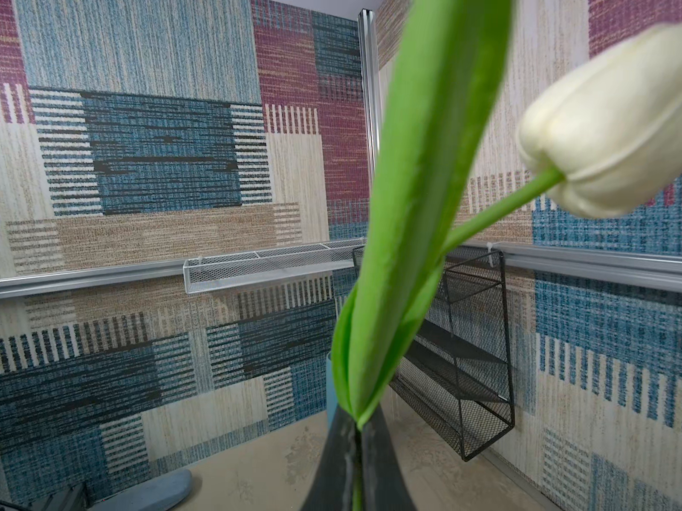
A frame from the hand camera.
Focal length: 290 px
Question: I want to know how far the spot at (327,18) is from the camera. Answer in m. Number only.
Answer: 0.722

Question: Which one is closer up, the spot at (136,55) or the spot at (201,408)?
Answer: spot at (136,55)

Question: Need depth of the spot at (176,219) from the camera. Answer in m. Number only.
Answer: 0.639

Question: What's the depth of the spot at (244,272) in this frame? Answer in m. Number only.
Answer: 0.658

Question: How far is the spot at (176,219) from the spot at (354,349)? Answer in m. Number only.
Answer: 0.672

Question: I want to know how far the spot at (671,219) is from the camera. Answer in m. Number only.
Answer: 0.295

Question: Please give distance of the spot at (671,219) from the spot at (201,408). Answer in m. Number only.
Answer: 0.877

